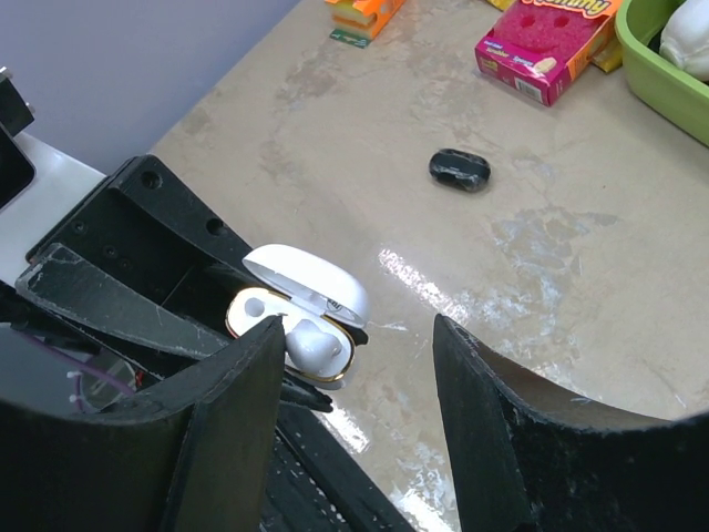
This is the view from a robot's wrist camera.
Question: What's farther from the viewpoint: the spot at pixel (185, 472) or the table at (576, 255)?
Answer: The table at (576, 255), it's more distant.

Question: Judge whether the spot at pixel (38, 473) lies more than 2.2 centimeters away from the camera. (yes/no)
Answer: yes

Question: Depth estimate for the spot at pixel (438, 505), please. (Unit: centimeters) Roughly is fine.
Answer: The depth is 37 centimeters.

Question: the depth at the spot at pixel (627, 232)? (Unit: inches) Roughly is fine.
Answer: The spot at pixel (627, 232) sits about 16 inches away.

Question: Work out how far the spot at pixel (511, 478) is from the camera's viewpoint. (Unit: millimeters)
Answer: 71 millimeters or so.

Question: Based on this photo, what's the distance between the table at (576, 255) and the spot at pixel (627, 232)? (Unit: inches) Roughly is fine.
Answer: About 2 inches apart.

